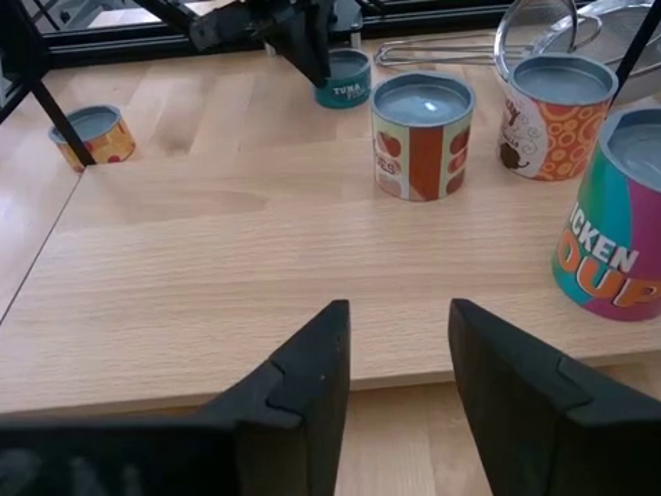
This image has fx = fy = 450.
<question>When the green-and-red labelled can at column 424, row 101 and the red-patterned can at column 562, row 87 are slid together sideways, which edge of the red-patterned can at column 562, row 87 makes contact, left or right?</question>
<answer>left</answer>
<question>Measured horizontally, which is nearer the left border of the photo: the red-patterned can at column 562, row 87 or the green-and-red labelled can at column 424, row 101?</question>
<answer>the green-and-red labelled can</answer>
